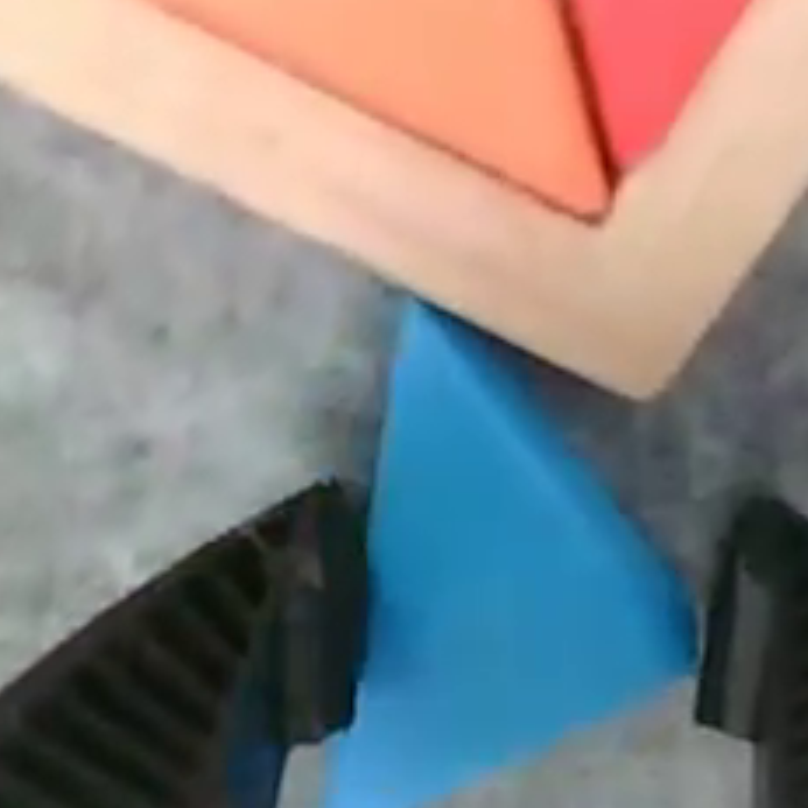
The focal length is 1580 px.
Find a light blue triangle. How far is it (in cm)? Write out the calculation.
Position in the image: (505, 624)
Edges: (371, 574), (692, 625)
Size in the image = √((692 − 371)² + (625 − 574)²) = 325 px
Actual size ≈ 2.2 cm
Depth = focal length × actual size / size in the image = 1580 × 2.2 / 325 = 10.7 cm
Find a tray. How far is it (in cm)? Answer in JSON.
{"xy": [211, 120], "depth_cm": 9.7}
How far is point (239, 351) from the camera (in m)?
0.11
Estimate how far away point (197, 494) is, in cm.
11.9
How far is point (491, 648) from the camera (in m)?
0.11
